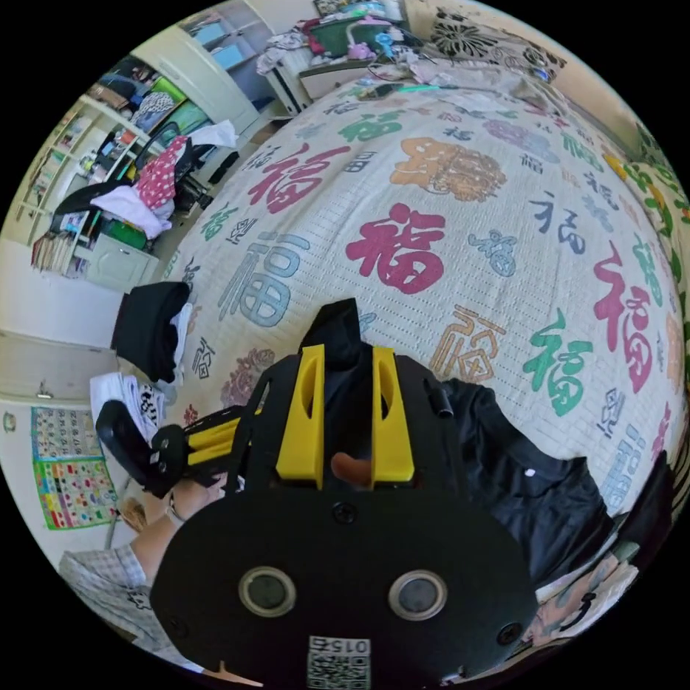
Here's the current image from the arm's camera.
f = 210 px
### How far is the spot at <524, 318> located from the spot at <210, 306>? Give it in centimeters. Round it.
45 cm

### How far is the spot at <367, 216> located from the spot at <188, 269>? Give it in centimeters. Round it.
39 cm

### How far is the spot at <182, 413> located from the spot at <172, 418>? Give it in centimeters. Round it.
5 cm

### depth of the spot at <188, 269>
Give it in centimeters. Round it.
36 cm

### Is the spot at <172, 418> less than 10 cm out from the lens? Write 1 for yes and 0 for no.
0

